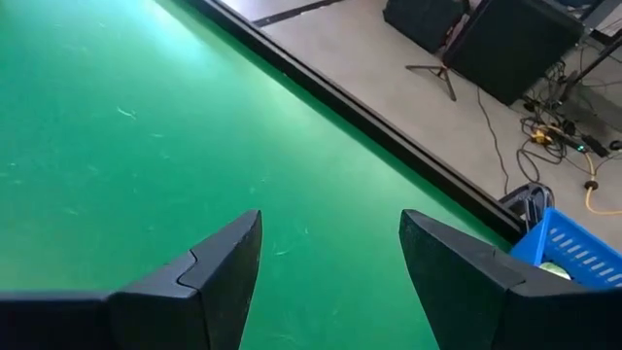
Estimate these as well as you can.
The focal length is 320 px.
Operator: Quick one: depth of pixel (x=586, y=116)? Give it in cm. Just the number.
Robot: 245
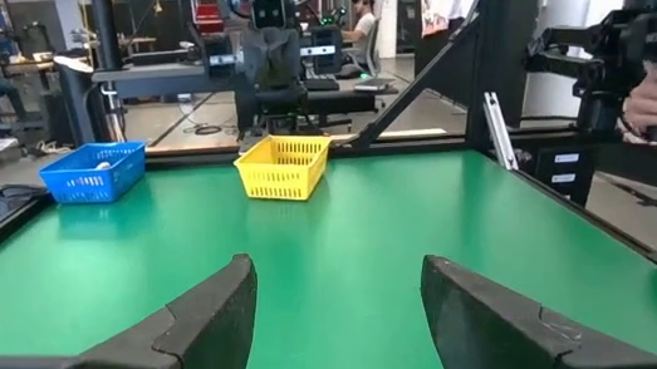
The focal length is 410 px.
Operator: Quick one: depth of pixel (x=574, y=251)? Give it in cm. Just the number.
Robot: 44
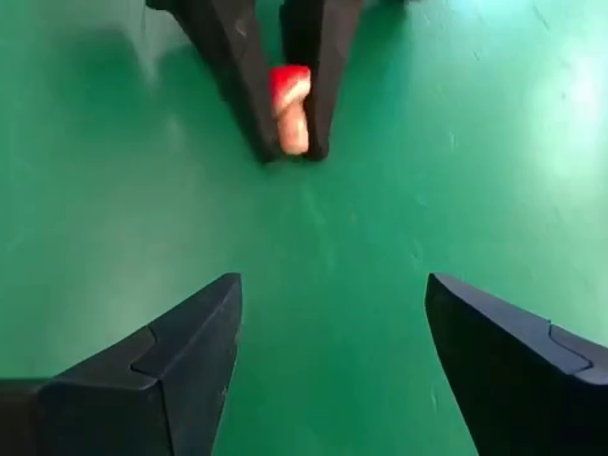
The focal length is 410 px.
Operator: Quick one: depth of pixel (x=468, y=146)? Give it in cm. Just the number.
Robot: 19
